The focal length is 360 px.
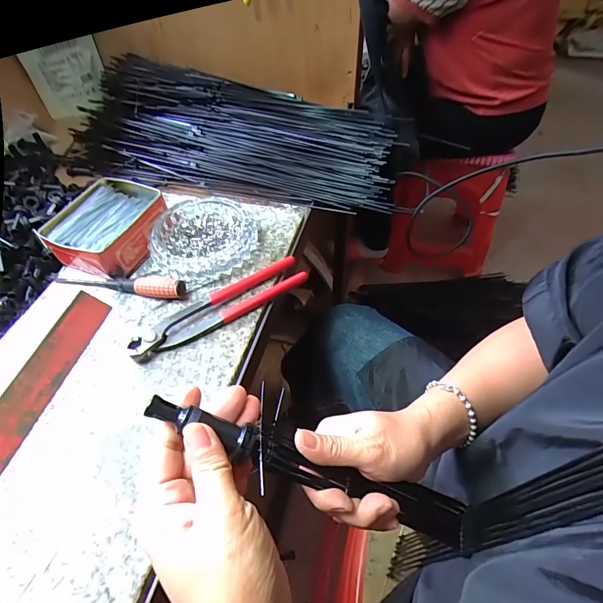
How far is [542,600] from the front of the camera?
0.600ft

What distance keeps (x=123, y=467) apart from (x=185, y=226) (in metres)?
0.29

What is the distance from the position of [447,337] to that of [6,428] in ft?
3.85

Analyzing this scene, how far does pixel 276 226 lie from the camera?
1.566 feet

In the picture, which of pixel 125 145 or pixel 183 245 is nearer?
pixel 183 245

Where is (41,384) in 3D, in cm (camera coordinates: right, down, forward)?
(-24.4, 7.8, 34.0)

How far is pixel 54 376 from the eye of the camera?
13.75 inches

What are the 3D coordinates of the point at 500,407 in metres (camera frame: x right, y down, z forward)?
(0.166, 0.088, 0.302)

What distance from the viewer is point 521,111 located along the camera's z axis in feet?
3.44

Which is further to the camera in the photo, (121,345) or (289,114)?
(289,114)

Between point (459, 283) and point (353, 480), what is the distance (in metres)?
1.35

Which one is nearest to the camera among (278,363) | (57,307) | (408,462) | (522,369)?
(408,462)

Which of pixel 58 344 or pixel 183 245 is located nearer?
pixel 58 344

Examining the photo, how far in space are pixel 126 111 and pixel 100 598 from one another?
2.369 feet

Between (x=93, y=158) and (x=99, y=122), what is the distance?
8.1 centimetres

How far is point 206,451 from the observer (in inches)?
7.90

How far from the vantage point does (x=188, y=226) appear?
466mm

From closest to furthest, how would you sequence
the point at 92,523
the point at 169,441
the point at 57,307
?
the point at 169,441
the point at 92,523
the point at 57,307

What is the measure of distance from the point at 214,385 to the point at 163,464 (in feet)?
0.45

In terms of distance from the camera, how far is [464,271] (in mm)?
1479

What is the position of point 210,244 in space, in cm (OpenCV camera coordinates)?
(-11.3, -7.1, 44.9)

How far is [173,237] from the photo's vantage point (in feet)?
1.49

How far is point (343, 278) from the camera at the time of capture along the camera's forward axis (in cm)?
141.5
